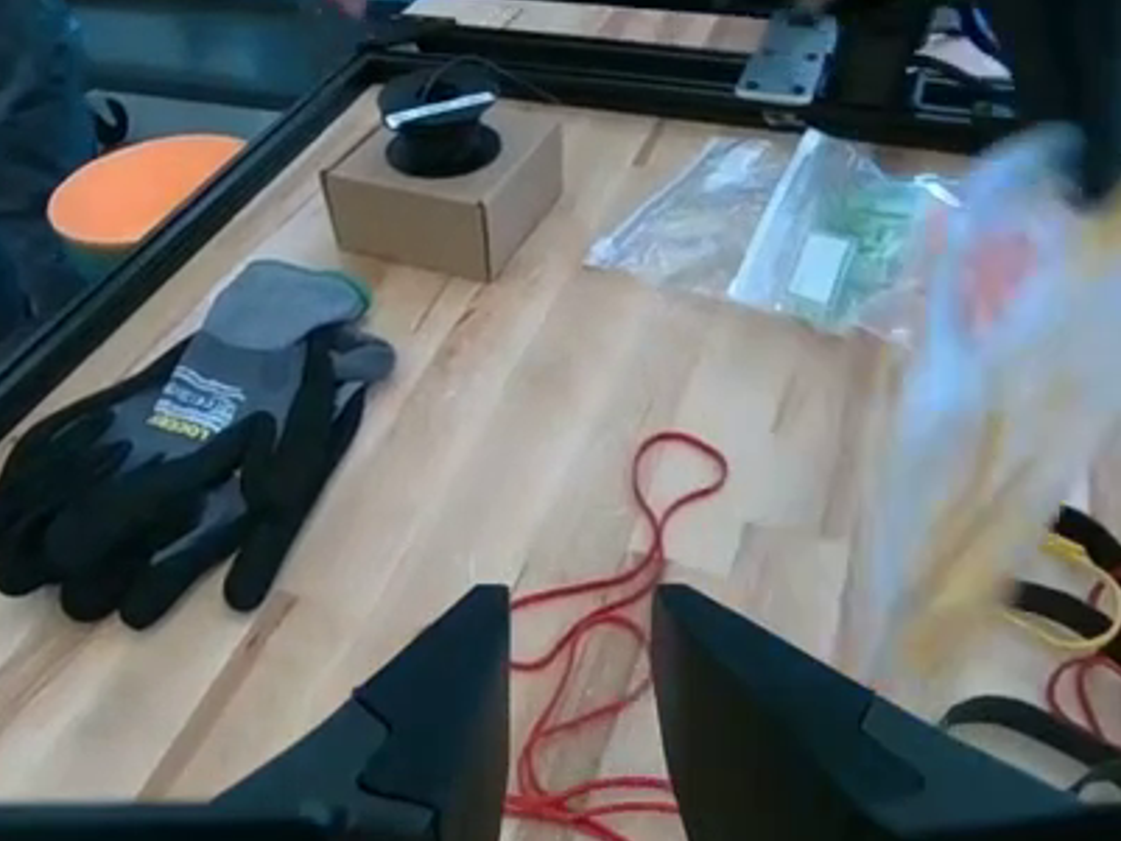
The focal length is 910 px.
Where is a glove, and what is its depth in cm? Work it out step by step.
Pixel: (174, 470)
Edge pixels: (55, 582), (381, 340)
Span in the image = √((381 − 55)² + (582 − 340)²) = 406 px
Actual span ≈ 19.1 cm
Depth = focal length × actual span / span in the image = 910 × 19.1 / 406 = 42.8 cm
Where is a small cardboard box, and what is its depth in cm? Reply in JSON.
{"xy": [454, 224], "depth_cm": 49.9}
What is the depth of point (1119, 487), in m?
0.385
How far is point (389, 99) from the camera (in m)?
0.498
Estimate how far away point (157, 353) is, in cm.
49.2
